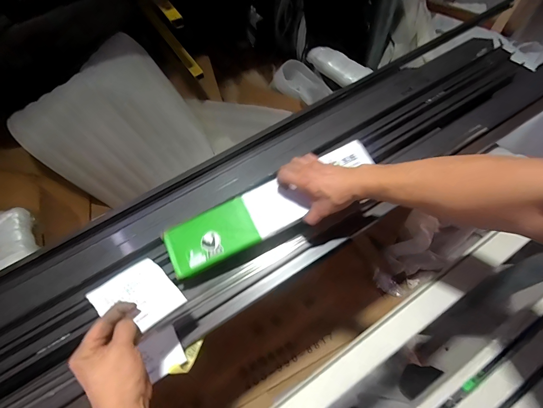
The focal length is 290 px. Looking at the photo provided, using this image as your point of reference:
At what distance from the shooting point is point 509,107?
772mm

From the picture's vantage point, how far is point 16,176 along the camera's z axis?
1.15m

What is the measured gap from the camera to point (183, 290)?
0.57 metres

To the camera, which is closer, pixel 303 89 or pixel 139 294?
pixel 139 294

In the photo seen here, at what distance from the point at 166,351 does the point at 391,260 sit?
1.14m

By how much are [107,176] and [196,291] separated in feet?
3.06

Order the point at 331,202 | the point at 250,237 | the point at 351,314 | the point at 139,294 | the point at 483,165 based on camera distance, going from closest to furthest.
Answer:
the point at 483,165 < the point at 139,294 < the point at 331,202 < the point at 250,237 < the point at 351,314

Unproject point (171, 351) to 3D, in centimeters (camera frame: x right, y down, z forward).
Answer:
(-17.5, 25.8, 51.3)

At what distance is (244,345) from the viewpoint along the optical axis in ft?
3.93

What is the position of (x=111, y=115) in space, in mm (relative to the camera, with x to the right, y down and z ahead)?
(-638, -352, 1172)

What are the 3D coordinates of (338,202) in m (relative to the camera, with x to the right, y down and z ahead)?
(0.110, -0.002, 0.486)

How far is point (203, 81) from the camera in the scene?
1.39 meters

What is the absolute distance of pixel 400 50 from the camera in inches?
59.98

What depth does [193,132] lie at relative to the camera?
1.30m

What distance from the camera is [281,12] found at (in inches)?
67.57

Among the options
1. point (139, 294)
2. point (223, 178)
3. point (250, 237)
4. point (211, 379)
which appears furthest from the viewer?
point (211, 379)

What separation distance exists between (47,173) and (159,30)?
2.735 feet

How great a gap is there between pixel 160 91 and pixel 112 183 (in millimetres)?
443

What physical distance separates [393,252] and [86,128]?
4.649 ft

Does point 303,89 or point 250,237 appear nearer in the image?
point 250,237

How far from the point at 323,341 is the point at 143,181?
104.5 cm

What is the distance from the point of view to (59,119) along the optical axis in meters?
1.10

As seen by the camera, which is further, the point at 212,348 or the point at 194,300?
the point at 212,348
